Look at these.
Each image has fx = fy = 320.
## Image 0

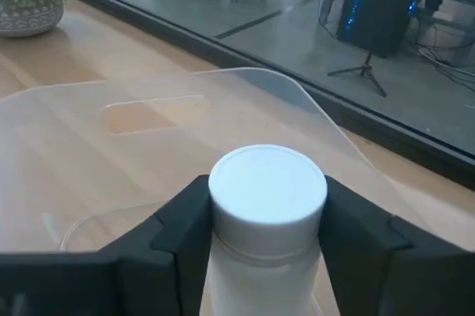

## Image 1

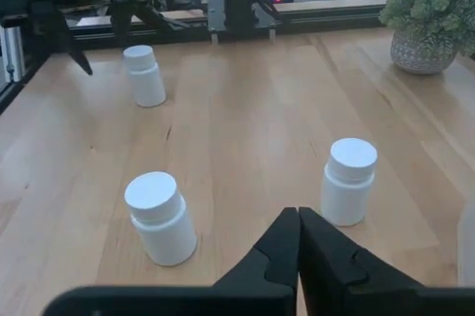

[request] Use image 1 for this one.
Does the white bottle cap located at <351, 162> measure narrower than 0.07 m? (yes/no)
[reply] Yes.
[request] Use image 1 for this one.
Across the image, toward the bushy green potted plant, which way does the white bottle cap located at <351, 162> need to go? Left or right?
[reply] Right.
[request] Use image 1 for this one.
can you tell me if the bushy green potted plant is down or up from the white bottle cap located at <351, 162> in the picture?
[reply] Up.
